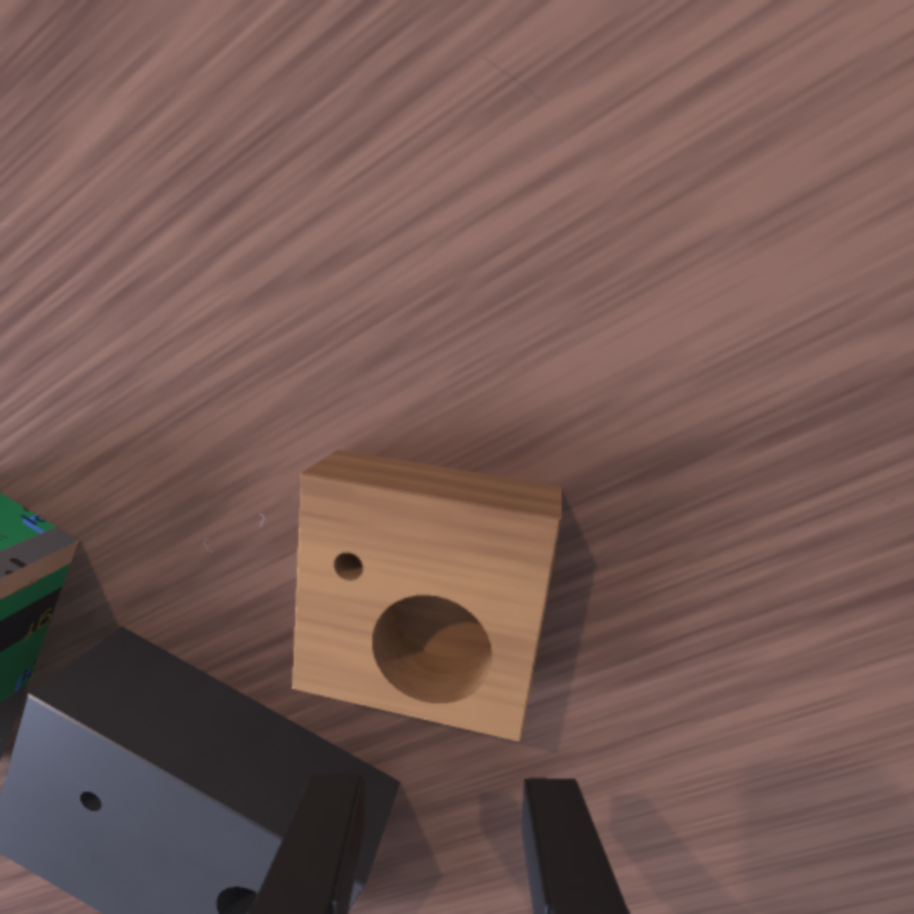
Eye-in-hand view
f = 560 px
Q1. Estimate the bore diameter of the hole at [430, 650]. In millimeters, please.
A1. 31 millimetres.

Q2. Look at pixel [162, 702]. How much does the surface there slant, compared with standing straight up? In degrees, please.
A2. 0 degrees.

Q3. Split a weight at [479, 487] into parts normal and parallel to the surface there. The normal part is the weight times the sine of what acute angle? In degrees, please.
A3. 0 degrees.

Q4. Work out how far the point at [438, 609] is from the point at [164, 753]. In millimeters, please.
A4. 87 millimetres.

